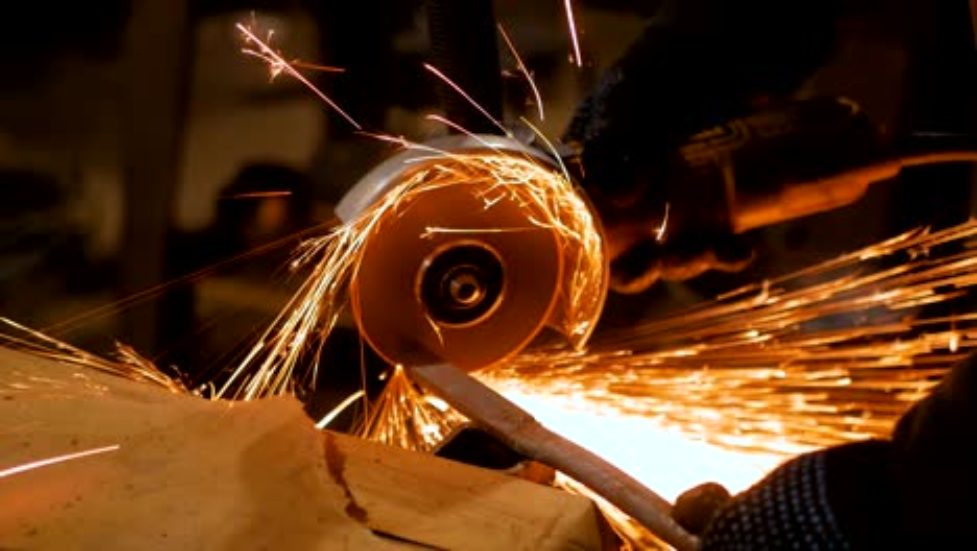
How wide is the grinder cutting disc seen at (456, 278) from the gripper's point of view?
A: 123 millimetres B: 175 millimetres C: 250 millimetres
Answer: A
